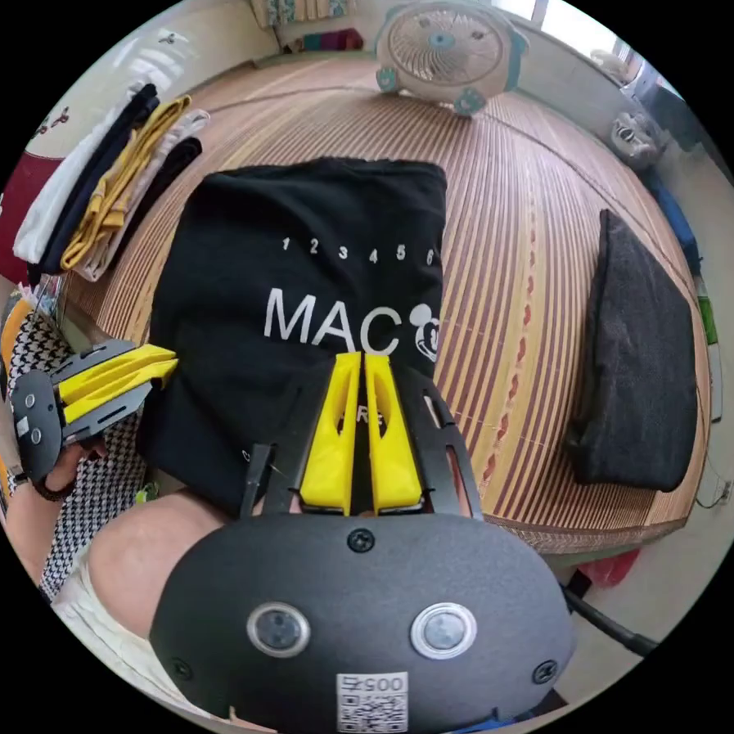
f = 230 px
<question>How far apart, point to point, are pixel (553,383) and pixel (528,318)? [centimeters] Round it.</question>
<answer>7 cm.</answer>
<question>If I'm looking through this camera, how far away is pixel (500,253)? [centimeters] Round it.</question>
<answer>22 cm.</answer>
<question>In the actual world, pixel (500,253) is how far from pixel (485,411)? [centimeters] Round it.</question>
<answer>18 cm.</answer>
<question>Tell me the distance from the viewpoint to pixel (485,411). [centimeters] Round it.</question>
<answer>20 cm.</answer>
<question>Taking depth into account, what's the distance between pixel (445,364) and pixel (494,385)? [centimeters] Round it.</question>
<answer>5 cm.</answer>
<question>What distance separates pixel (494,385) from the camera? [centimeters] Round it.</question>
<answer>20 cm.</answer>
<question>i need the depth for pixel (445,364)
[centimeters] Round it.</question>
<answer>20 cm.</answer>
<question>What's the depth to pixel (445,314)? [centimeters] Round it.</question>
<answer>21 cm.</answer>
